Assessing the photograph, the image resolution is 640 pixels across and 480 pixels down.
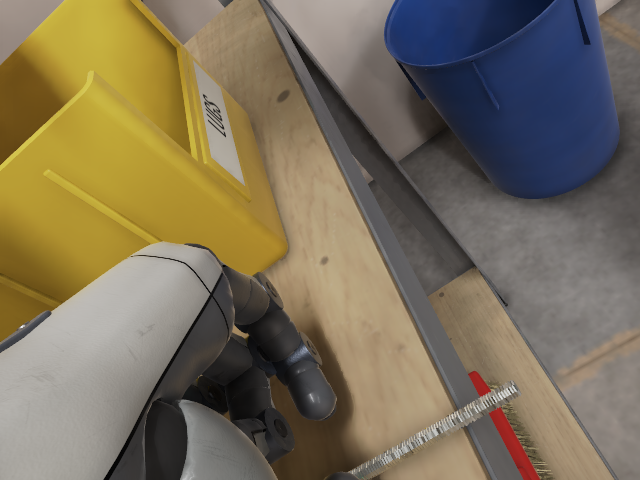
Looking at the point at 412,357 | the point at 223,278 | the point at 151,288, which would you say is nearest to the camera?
the point at 151,288

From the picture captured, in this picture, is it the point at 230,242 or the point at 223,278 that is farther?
the point at 230,242

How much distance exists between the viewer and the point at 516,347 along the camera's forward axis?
0.769 meters

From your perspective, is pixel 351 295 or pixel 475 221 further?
pixel 475 221

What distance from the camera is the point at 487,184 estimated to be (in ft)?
3.522

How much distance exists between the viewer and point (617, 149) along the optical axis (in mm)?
948

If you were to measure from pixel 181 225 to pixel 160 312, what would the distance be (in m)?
0.140

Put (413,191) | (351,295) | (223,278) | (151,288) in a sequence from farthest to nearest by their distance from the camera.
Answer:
(413,191), (351,295), (223,278), (151,288)

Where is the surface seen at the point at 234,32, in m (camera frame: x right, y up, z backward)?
(-0.074, 0.180, -0.467)

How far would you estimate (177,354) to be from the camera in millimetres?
105

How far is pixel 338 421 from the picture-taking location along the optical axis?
20.9 cm

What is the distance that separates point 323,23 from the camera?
0.993 m

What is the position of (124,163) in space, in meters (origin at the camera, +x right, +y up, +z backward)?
(-0.078, 0.030, -0.214)

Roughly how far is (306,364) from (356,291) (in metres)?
0.061

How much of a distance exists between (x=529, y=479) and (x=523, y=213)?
51.5 centimetres

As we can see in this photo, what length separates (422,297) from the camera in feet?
0.827

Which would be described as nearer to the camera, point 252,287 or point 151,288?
point 151,288

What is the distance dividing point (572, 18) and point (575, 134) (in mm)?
202

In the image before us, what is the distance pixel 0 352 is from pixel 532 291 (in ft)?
3.002

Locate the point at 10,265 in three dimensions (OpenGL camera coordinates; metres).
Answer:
(-0.134, -0.011, -0.233)

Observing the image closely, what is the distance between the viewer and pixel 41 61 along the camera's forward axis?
319mm

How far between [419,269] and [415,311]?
2.824 feet

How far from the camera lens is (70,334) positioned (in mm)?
94
